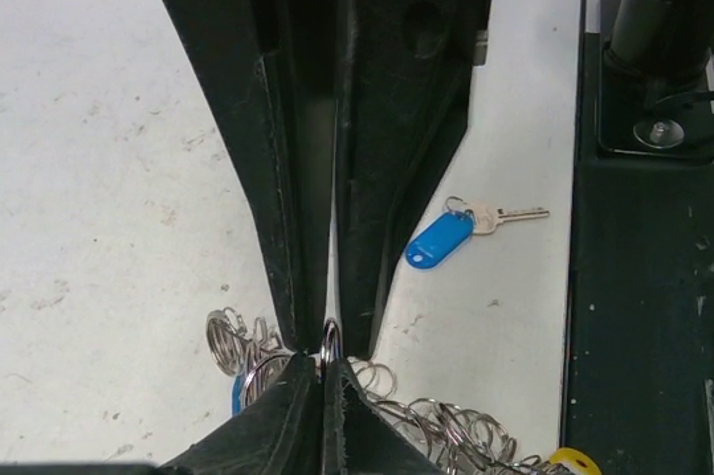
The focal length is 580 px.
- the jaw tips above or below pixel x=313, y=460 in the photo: above
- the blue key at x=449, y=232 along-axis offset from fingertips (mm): 169
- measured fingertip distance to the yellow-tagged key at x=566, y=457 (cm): 16.7
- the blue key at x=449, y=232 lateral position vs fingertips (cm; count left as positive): -6.7
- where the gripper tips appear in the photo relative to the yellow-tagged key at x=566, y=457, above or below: above
